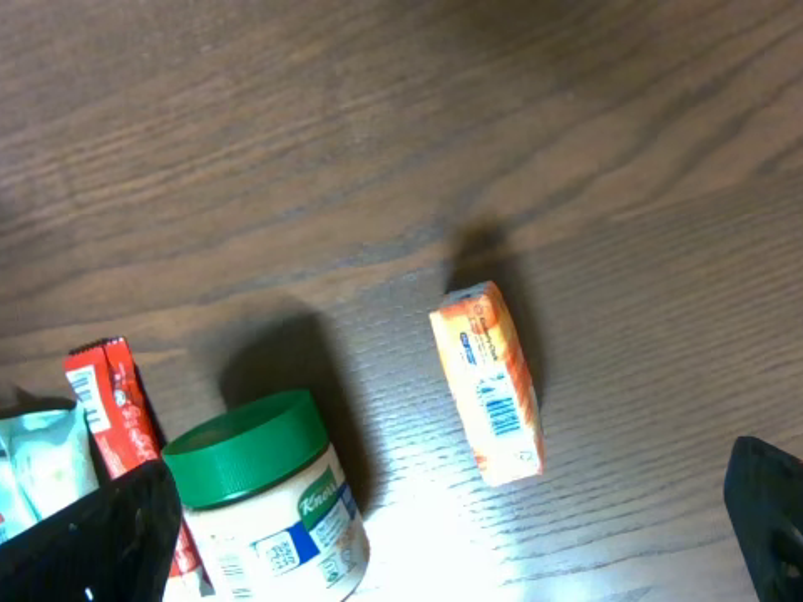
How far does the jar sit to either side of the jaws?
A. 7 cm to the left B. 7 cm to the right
A. 7 cm to the left
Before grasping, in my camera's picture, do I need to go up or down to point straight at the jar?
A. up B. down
B. down
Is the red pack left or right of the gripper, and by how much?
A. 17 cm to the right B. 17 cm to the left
B. 17 cm to the left
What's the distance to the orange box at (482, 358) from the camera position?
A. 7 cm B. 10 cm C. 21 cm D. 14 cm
C. 21 cm
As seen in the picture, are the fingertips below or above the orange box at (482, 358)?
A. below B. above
A. below
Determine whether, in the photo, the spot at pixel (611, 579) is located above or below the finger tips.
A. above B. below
B. below
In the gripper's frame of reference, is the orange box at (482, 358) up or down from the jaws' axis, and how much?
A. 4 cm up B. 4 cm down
B. 4 cm down
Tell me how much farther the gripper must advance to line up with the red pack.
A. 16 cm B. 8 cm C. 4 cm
A. 16 cm
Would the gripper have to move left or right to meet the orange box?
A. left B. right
B. right
